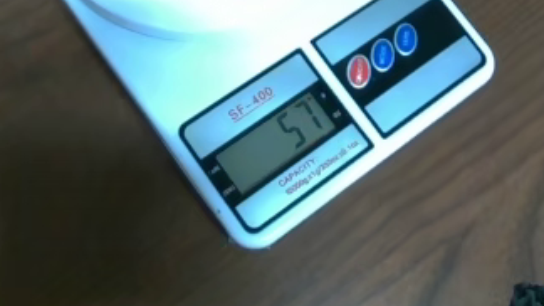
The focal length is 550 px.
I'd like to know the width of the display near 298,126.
About 2.0 centimeters, judging by the image.

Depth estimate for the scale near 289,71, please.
I'd say 24.5 centimeters.

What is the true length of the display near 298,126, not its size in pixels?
Probably 5.1 centimeters.

